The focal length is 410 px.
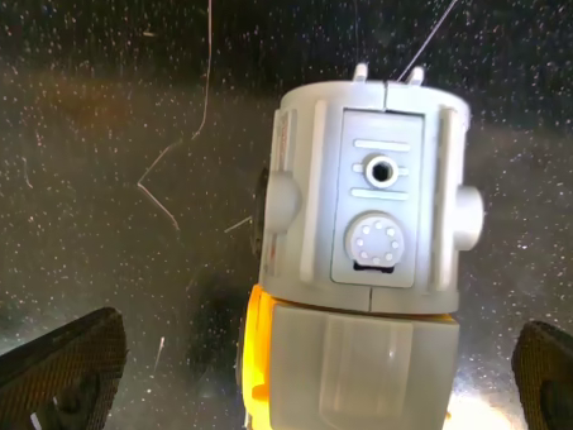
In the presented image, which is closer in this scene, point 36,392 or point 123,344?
point 36,392

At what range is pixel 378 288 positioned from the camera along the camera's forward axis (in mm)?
85

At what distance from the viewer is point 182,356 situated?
0.504 feet

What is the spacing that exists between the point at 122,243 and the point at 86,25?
0.290ft

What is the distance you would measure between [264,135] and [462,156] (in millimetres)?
86

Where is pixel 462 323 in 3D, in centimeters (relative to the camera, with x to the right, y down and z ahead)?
(6.6, 4.1, 15.2)

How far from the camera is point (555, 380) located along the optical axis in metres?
0.080

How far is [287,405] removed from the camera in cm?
8.8

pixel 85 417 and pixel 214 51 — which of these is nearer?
pixel 85 417

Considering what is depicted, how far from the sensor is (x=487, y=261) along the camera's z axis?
0.153m

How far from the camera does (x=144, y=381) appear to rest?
0.503 ft

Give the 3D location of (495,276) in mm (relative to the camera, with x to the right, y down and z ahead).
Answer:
(79, 23, 153)

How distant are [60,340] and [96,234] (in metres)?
0.085

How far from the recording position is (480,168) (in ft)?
0.513

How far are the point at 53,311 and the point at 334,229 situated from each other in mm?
125

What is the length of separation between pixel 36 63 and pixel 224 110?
78mm

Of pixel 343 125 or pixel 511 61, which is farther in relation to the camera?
pixel 511 61

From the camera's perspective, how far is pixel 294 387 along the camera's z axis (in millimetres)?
87

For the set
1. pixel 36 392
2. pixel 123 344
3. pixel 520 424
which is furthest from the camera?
pixel 520 424

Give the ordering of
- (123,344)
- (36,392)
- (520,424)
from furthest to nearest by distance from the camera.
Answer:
(520,424) → (123,344) → (36,392)

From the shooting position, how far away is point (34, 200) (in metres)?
0.160

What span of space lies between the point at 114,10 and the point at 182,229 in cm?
9.3

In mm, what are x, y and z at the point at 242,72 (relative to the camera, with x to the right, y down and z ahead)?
(-17, -56, 162)
